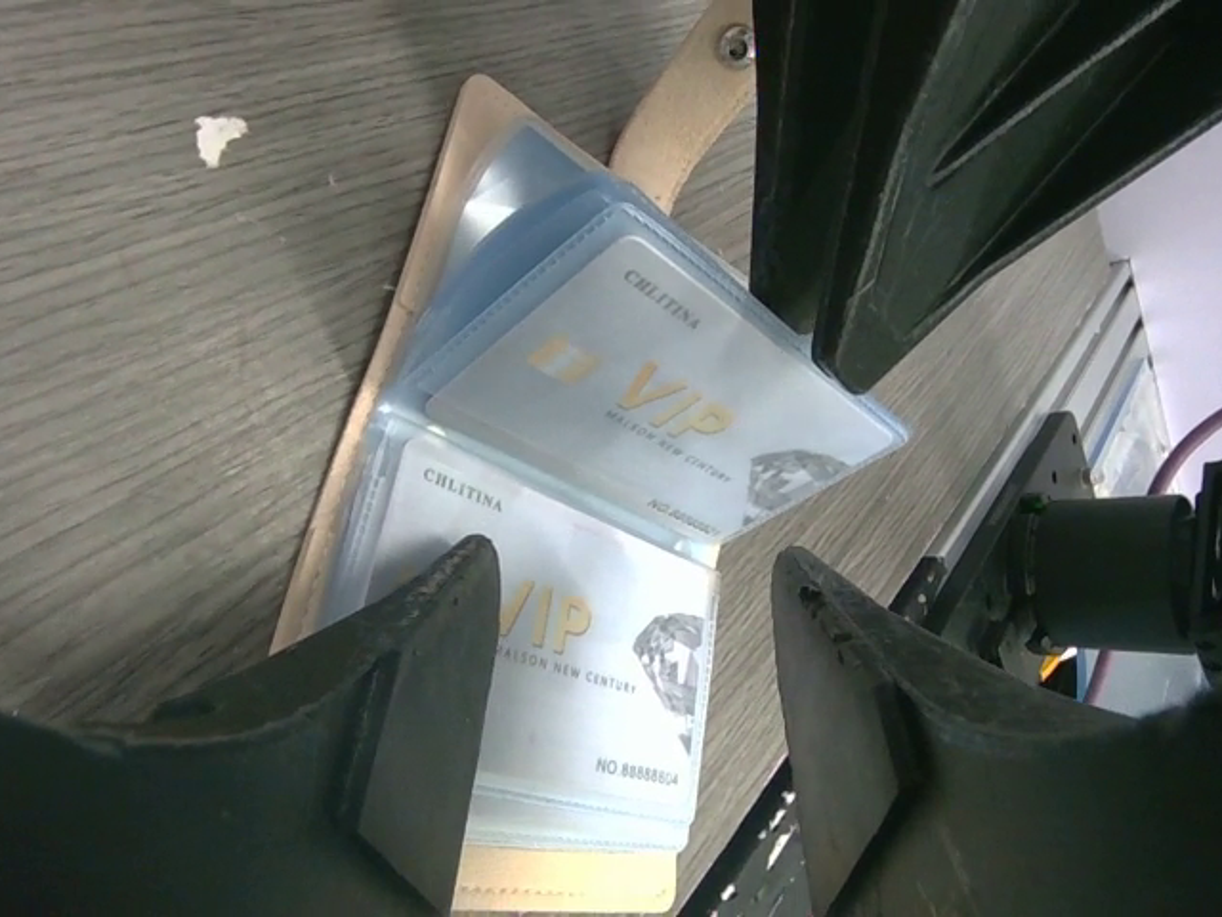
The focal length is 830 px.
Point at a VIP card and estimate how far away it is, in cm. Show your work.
Location: (596, 698)
Endpoints: (515, 795), (560, 502)
Span in the image = √((560 - 515)² + (795 - 502)²) = 296 px
True span ≈ 5.6 cm
Distance from the camera = focal length · true span / span in the image = 830 · 5.6 / 296 = 15.7 cm
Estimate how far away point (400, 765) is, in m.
0.087
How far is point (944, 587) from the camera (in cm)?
31.1
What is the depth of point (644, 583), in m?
0.180
